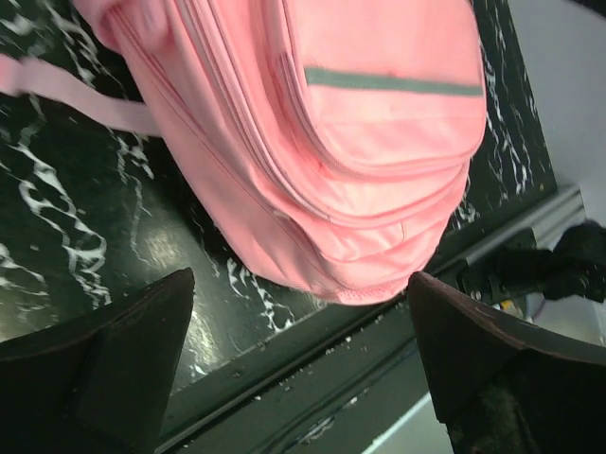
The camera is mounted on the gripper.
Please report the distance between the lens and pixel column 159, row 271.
It's 30.4 centimeters away.
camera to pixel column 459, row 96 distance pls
Roughly 29.4 centimeters.
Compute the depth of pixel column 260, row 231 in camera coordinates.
It's roughly 27.8 centimeters from the lens.
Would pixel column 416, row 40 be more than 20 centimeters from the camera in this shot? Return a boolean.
True
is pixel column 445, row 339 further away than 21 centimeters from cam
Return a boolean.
False
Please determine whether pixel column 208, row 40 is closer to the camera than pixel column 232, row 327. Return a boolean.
True
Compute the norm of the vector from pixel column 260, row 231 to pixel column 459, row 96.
It's about 19.2 centimeters.
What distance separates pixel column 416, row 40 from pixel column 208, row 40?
About 15.6 centimeters apart.
